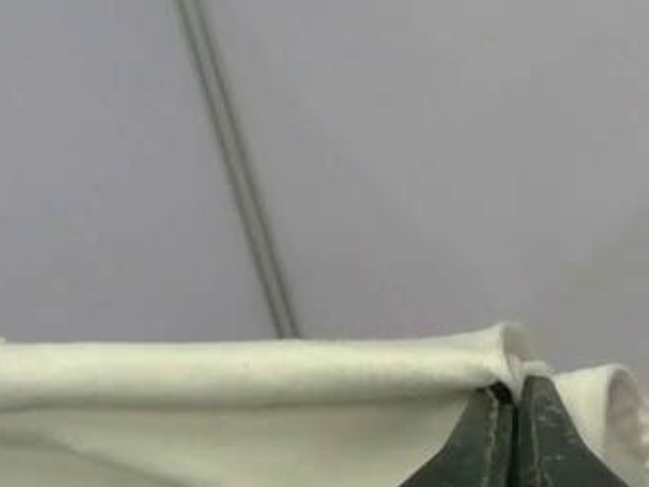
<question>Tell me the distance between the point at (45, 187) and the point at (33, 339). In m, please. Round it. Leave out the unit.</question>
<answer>0.17</answer>
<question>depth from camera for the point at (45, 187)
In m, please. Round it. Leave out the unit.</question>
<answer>1.06</answer>
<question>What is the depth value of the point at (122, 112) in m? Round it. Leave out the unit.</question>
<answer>1.13</answer>
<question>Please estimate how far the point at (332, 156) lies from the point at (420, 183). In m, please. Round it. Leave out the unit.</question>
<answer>0.14</answer>
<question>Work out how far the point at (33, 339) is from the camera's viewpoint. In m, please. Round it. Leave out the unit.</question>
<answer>1.04</answer>
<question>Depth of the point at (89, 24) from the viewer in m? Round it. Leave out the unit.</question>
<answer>1.11</answer>
